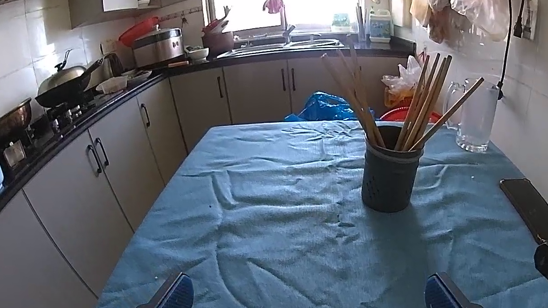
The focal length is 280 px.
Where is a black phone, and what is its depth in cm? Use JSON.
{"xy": [537, 214], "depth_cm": 34.4}
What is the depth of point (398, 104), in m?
1.251
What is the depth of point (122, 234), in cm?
102.9
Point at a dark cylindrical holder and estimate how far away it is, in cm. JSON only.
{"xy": [390, 172], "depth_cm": 34.5}
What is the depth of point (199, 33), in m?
1.689
